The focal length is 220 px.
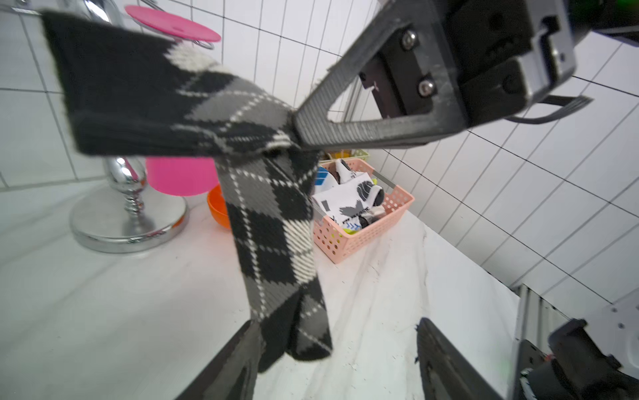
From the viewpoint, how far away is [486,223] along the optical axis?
62.5 cm

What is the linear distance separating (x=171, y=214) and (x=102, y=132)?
15.54 inches

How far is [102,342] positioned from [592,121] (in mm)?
860

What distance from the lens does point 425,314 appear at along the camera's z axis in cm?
41.8

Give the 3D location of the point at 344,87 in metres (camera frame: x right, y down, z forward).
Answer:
(0.006, -0.045, 0.096)

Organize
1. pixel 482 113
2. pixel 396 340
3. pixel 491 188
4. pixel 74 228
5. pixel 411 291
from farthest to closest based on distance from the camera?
pixel 491 188 → pixel 411 291 → pixel 74 228 → pixel 482 113 → pixel 396 340

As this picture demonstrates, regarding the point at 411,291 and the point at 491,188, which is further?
the point at 491,188

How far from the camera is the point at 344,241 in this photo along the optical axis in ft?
1.309

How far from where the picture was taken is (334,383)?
28.6cm

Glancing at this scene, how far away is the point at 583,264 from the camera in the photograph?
0.509 meters

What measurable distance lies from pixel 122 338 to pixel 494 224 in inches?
30.50

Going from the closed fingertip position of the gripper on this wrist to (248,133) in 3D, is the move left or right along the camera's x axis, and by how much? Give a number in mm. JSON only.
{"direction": "left", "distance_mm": 28}

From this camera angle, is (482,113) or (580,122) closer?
(482,113)

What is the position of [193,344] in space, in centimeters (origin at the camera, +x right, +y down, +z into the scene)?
(-16.5, 16.1, 26.9)

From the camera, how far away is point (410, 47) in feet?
0.336

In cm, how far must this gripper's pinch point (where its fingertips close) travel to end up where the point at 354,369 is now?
27.1

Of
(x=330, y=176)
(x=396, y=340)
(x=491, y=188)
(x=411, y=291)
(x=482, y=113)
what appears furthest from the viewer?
(x=491, y=188)

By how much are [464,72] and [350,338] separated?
34.5 centimetres

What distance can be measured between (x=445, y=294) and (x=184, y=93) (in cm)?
54.3

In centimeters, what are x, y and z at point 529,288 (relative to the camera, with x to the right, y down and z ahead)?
(51.9, 21.4, 58.4)

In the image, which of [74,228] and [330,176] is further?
[330,176]

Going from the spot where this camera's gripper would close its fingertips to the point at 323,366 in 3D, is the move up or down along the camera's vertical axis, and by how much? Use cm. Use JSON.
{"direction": "down", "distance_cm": 15.5}

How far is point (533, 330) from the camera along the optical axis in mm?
476

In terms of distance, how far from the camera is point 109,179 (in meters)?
0.320

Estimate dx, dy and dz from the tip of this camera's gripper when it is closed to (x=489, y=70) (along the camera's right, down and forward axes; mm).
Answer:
(69, -104, 2)

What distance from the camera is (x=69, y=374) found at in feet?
0.719
